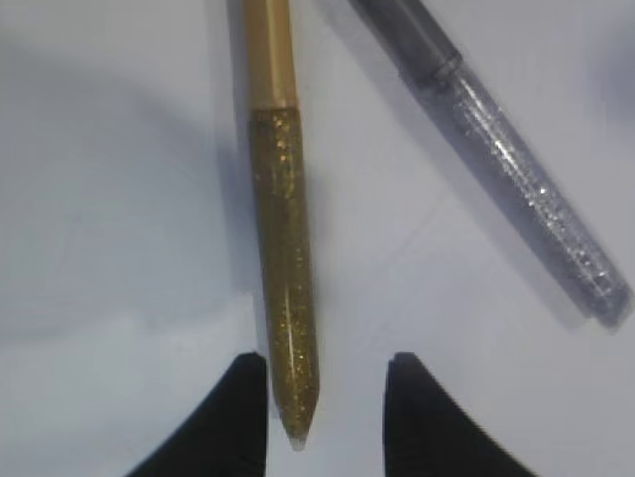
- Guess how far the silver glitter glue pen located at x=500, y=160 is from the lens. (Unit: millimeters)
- 171 millimeters
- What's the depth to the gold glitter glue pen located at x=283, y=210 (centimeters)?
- 16.1 centimeters
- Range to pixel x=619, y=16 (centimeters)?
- 17.3 centimeters
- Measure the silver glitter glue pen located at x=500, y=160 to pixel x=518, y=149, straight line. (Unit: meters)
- 0.006 meters
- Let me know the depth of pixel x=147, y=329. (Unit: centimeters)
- 17.0 centimeters
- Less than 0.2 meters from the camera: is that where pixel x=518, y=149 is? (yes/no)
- yes
